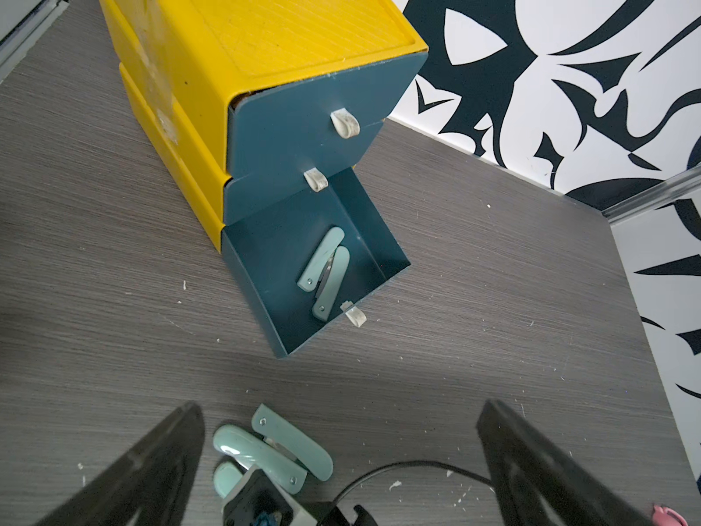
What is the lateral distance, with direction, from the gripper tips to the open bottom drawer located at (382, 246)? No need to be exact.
right: 64 millimetres
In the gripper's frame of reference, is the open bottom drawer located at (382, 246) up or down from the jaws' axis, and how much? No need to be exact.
down: 83 millimetres
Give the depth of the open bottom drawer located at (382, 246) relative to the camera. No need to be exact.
about 397 millimetres
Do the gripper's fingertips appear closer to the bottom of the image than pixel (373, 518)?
no
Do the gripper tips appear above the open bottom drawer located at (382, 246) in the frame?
no
